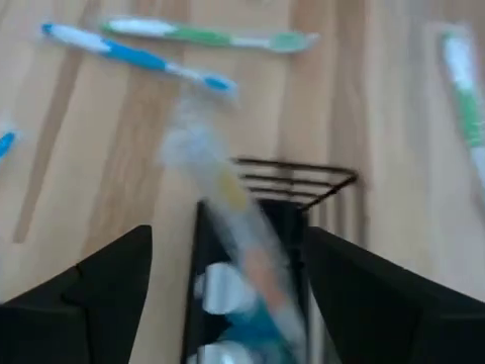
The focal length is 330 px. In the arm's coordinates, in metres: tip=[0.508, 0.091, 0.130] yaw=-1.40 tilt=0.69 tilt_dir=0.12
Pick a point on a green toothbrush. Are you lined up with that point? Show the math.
Green toothbrush: pixel (476, 121)
Where the gripper would land if lowered vertically: (215, 256)
Error right in the image ≈ 0.236 m
Error up in the image ≈ 0.125 m
Image right, in the arm's axes = (cos(yaw), sin(yaw)) = (cos(-1.40), sin(-1.40)) = (0.170, -0.985)
Image up, in the arm's axes = (-sin(yaw), cos(yaw)) = (0.985, 0.170)
Move = error right × image right + error up × image up = 0.236 × (0.170, -0.985) + 0.125 × (0.985, 0.170) = (0.163, -0.211) m
Goal = tip + move = (0.508, 0.091) + (0.163, -0.211) = (0.671, -0.120) m
Distance to move = √(0.163² + (-0.211)²) = 0.267 m
Lined up (within 0.02 m)? 0.267 ≥ 0.02, so no
